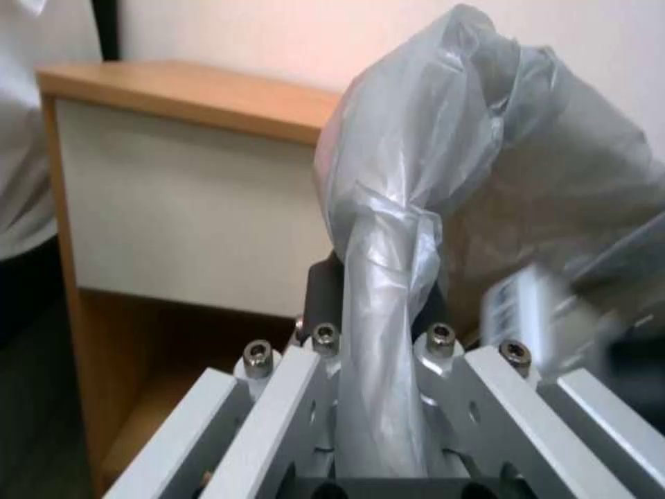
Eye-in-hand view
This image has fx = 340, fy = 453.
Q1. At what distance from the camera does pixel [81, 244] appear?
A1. 33.0 cm

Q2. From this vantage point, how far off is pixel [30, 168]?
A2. 35.2 cm

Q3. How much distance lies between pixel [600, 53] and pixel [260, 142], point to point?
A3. 65.7 cm

